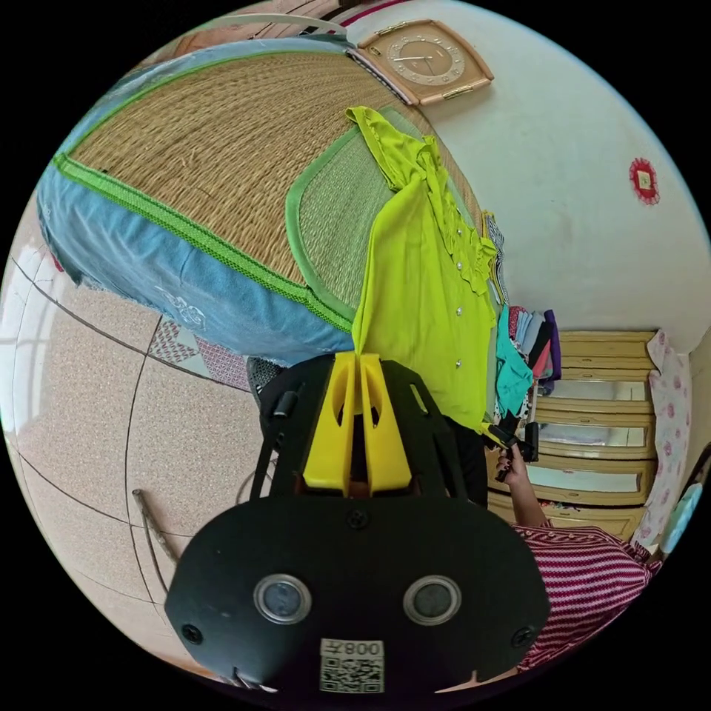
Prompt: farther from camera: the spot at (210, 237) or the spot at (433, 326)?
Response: It's the spot at (433, 326).

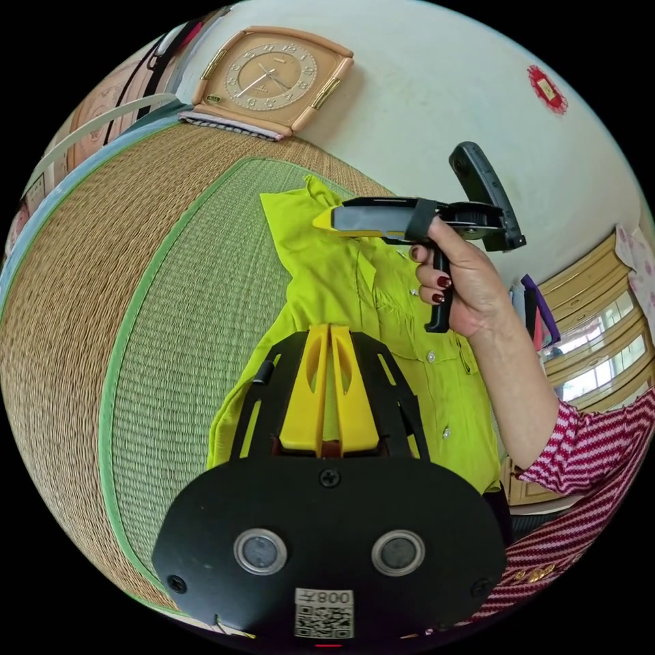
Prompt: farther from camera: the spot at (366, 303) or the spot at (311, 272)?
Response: It's the spot at (366, 303).

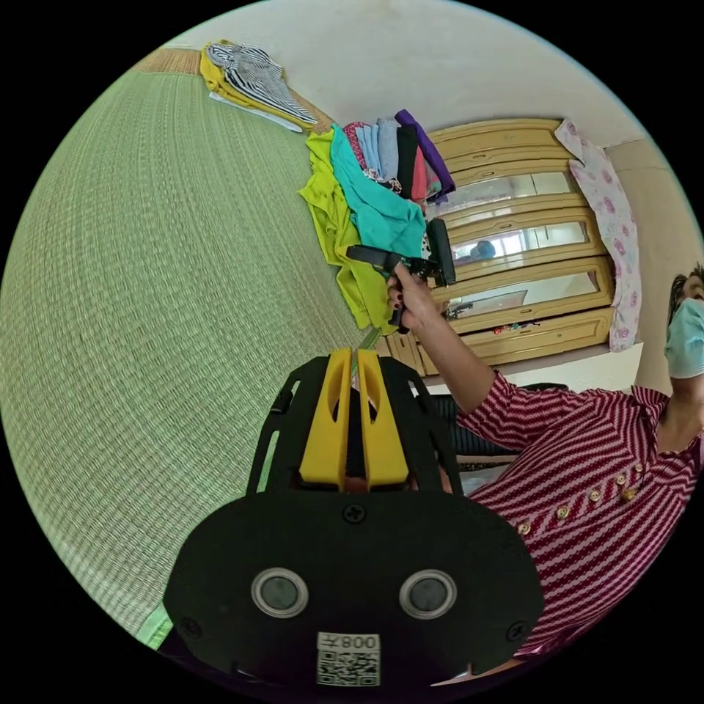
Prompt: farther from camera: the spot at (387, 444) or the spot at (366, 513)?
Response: It's the spot at (387, 444).

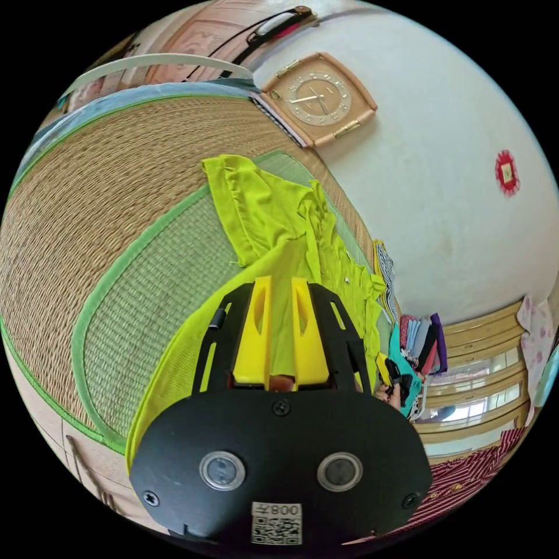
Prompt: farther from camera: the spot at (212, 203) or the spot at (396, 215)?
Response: It's the spot at (396, 215).

